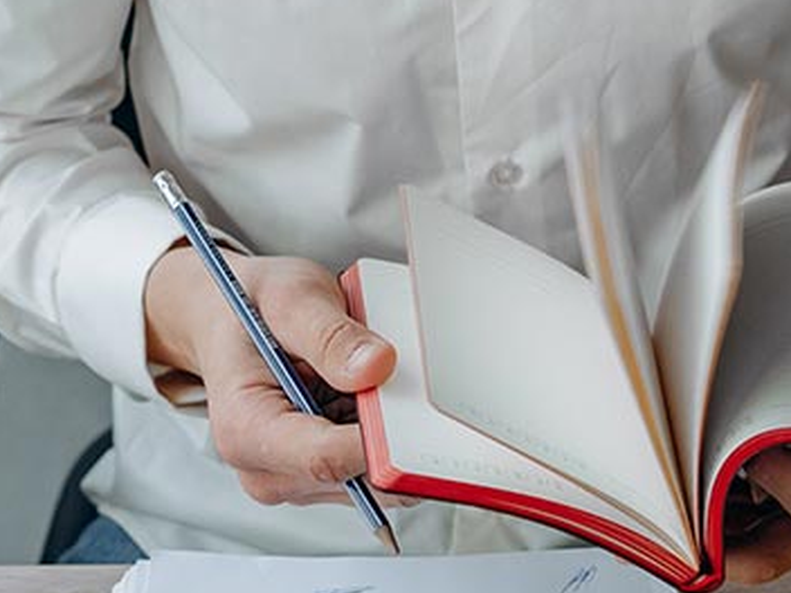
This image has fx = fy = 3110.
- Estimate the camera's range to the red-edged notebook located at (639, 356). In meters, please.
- 1.002m
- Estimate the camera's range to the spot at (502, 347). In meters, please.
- 1.041m
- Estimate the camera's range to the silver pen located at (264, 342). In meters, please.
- 1.128m
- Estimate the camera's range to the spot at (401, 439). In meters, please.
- 1.032m
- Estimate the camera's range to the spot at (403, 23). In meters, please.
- 1.219m
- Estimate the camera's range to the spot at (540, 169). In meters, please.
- 1.256m
